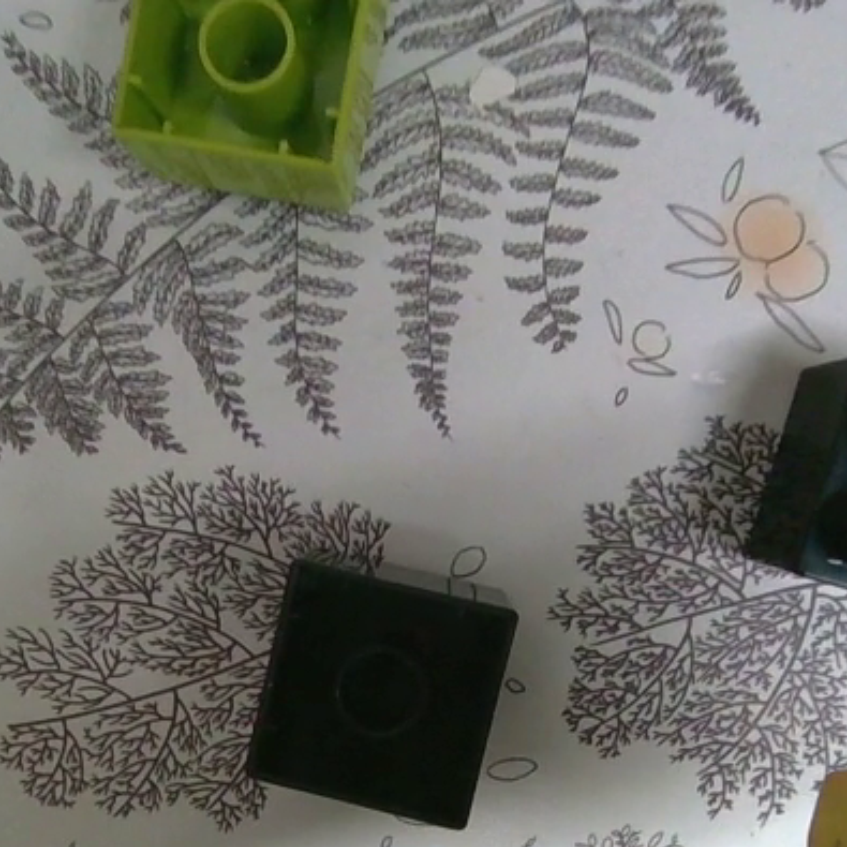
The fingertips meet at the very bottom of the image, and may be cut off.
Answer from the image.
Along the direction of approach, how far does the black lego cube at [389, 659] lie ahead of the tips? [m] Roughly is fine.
About 0.03 m.
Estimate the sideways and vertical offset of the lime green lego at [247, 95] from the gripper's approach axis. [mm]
20 mm to the left, 74 mm up.
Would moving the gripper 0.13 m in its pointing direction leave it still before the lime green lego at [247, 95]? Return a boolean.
False
